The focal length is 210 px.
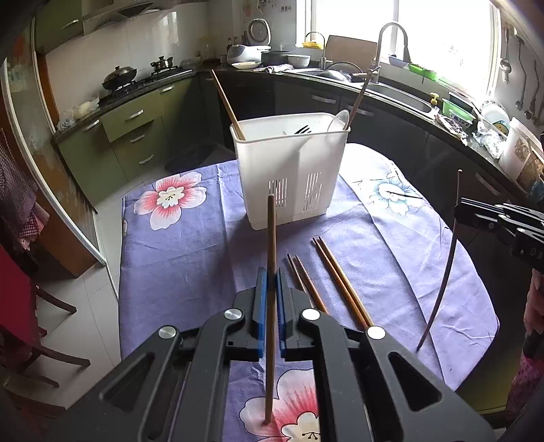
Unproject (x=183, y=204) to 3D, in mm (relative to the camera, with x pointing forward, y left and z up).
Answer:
(375, 166, 35)

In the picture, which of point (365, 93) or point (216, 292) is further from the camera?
point (365, 93)

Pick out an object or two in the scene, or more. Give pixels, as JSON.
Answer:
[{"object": "chopstick", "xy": [271, 238]}]

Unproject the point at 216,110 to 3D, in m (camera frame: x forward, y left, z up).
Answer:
(1.492, 0.438, 0.916)

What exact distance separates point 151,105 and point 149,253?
142.8 centimetres

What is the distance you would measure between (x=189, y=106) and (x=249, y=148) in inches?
66.80

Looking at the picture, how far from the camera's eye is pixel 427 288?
0.247 meters

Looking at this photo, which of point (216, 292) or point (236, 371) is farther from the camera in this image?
point (216, 292)

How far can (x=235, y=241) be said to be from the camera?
31.6cm

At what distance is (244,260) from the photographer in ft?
0.967

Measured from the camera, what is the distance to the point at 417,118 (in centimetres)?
55.2

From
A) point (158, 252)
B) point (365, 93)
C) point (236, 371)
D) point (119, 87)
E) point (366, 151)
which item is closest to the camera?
point (236, 371)

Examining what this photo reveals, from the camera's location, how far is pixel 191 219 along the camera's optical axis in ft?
1.144

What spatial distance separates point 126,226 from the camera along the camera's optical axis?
348 millimetres

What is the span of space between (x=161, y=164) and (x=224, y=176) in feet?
5.181

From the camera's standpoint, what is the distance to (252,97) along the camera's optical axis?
1.132 m

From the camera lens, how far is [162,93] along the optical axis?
1.237m

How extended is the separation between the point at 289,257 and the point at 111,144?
165.0cm
